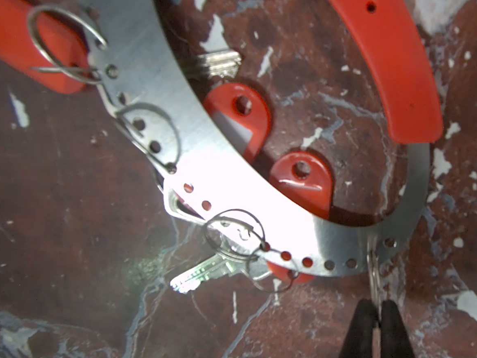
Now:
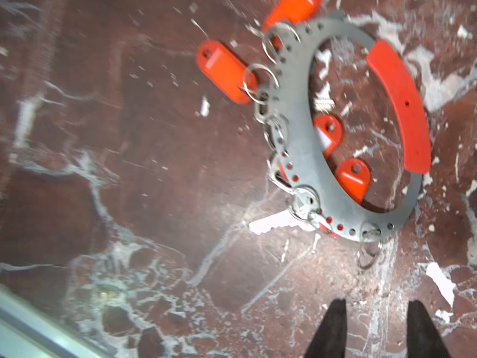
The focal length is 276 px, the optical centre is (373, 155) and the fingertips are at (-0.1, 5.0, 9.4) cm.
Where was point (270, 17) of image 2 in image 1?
out of view
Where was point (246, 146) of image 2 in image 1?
[116, 166]
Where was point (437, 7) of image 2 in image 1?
out of view
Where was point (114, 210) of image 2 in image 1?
out of view
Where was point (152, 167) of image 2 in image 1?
out of view
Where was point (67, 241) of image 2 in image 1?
out of view
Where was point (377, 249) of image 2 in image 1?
[373, 279]
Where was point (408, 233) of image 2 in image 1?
[420, 256]
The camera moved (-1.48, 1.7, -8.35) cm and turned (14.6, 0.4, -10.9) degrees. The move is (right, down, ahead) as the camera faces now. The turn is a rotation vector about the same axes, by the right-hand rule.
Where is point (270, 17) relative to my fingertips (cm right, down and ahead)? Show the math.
In image 1: out of view, so can't triangulate
Depth by eye ≈ 18.1 cm
Right of the camera ≈ -6.7 cm
Down from the camera ≈ -8.5 cm
From the fingertips = (right, down, depth) − fingertips = (-6.7, -8.5, 18.1) − (-0.1, 5.0, 9.4) = (-6.6, -13.5, 8.7) cm
Between the fingers? no
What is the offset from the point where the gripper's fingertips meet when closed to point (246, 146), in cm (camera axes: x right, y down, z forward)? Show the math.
In image 1: (116, 166)
Lens distortion: small
With the camera's turn undone = (116, 166) rotated by (-14.6, -0.4, 10.9) degrees = (103, 187)
Shift in x = 103 − 246 = -143 px
Pixels from centre = 103 − 373 = -270 px
Depth = (focal length × move right − pixels from centre × move ahead) ÷ shift = (276 × (-1.48) − (-270) × (-8.35)) ÷ (-143) = (-408.48 − 2254.5) ÷ (-143) = -2662.98 ÷ (-143) = 18.6 cm
Right of the camera = (x − centre x) × depth ÷ focal length = (246 − 373) × 18.6 ÷ 276 = -8.6 cm
Down from the camera = (y − centre y) × depth ÷ focal length = (146 − 155) × 18.6 ÷ 276 = -0.6 cm
From the fingertips = (right, down, depth) − fingertips = (-8.6, -0.6, 18.6) − (-0.1, 5.0, 9.4) = (-8.5, -5.6, 9.2) cm
Between the fingers? no
